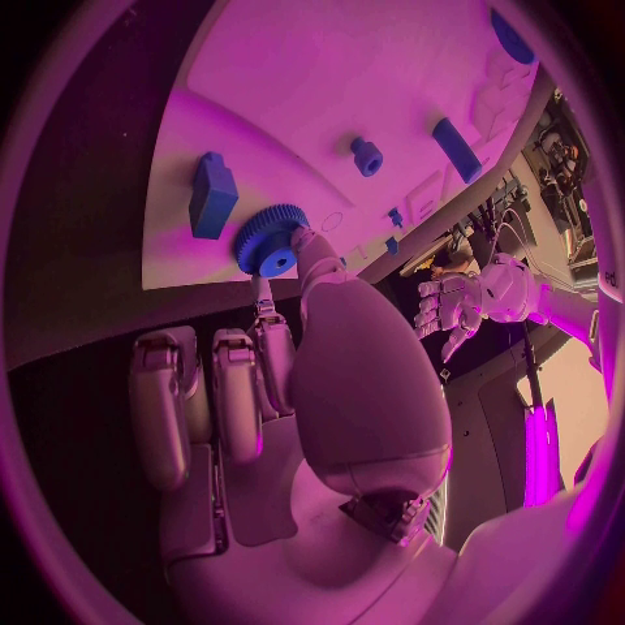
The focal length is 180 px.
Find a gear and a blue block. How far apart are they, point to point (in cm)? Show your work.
Gear: pixel (271, 240), depth ≈ 11.2 cm
Blue block: pixel (214, 194), depth ≈ 5.0 cm
Gap in the image plane ≈ 1.0 cm
Depth gap = 11.2 − 5.0 = 6.2 cm
Straight-line distance = √(gap in the image plane² + depth gap²) = √(1.0² + 6.2²) = 6.3 cm
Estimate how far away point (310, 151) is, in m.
0.070
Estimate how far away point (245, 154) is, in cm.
6.6
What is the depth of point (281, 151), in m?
0.074
